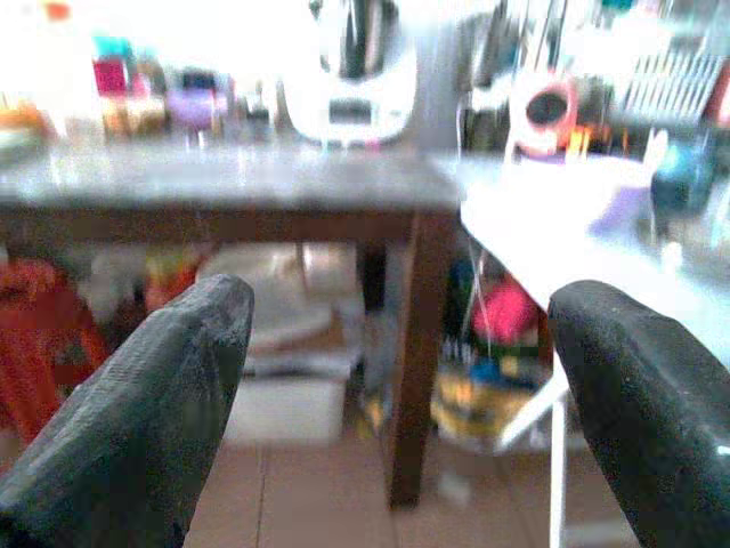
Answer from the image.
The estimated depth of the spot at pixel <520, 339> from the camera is 113.8 cm.
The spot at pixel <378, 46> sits 100.5 cm from the camera.
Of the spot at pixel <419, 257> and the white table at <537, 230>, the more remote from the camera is the spot at pixel <419, 257>.
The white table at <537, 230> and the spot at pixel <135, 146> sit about 75.7 cm from each other.
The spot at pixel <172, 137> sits 97.2 cm from the camera.
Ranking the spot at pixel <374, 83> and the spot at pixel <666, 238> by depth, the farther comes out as the spot at pixel <374, 83>.
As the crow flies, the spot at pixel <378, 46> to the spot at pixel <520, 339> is 75.9 cm.
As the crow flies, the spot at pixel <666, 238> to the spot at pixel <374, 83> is 71.3 cm.
